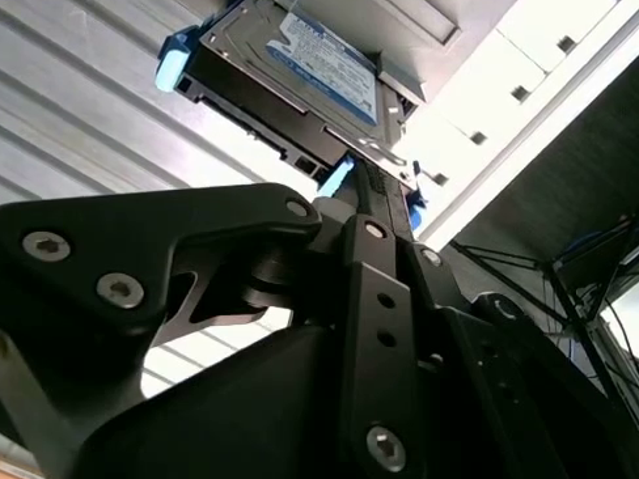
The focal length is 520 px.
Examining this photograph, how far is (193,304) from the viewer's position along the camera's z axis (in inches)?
4.08

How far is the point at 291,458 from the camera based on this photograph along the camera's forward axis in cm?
6.5

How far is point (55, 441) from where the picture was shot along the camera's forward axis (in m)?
0.07

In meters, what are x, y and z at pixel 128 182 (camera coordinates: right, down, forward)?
(-0.142, -0.043, 0.390)

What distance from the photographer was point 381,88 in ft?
0.93

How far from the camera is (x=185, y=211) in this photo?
3.71 inches

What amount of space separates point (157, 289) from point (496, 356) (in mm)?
57

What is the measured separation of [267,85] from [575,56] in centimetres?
23.1

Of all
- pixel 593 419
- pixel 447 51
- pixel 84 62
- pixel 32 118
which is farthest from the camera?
pixel 32 118

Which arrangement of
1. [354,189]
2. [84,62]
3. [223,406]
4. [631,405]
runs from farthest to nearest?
[631,405] > [84,62] > [354,189] > [223,406]

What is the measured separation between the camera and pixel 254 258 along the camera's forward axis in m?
0.11

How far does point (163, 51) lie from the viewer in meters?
0.18

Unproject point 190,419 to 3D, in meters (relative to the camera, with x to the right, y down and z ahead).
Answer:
(-0.016, 0.022, 0.064)

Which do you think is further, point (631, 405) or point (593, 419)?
point (631, 405)

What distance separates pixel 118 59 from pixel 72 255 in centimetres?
30.7

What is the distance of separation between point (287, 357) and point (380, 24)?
27.5cm

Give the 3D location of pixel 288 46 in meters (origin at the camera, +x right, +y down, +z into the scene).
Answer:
(-0.014, -0.088, 0.234)

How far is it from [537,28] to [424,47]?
0.233ft

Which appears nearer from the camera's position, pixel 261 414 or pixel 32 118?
pixel 261 414

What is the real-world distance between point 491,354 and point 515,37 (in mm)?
285

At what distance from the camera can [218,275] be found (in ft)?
0.34

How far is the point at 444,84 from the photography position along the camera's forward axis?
328mm
